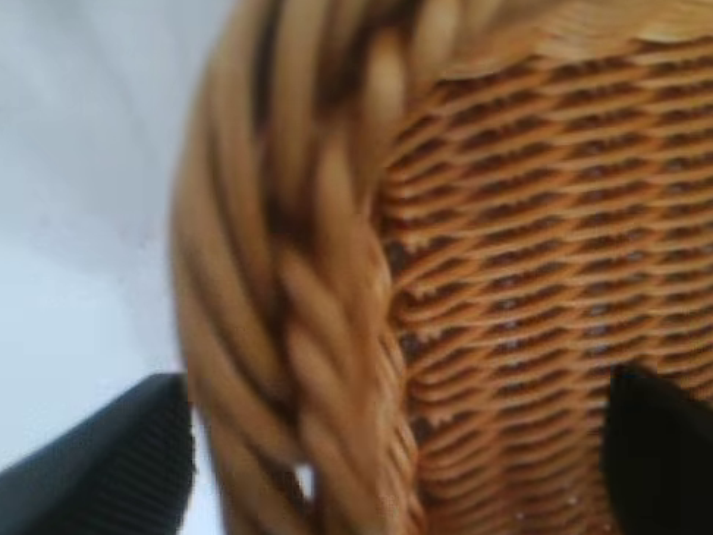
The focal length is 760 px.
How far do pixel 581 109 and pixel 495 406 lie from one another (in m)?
0.068

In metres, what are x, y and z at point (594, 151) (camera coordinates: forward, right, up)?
(0.156, 0.050, 0.024)

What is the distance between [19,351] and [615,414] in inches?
4.45

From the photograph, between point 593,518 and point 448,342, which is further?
point 593,518

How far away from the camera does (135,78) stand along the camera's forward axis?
0.474 ft

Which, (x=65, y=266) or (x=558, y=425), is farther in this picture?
(x=558, y=425)

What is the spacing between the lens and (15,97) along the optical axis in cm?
14.0

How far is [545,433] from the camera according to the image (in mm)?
177

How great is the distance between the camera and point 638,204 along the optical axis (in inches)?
6.43

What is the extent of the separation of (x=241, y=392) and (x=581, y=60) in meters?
0.092

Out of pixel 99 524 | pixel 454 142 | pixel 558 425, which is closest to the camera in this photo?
pixel 99 524

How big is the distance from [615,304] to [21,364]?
0.415 ft

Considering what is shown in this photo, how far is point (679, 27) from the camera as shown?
0.151 metres

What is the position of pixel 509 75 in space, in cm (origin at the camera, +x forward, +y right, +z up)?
(14.6, 3.0, 3.7)

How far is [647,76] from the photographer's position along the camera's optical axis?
0.503 ft

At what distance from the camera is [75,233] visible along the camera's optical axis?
0.150m

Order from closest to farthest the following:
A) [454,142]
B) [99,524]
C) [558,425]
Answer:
1. [99,524]
2. [454,142]
3. [558,425]

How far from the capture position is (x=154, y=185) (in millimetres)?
152

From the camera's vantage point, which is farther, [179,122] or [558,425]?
[558,425]

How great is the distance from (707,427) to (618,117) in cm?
8.0

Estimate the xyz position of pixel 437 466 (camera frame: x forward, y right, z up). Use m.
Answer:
(0.172, 0.019, -0.046)

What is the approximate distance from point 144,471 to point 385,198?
6.9 cm

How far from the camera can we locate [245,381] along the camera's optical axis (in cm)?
11.5
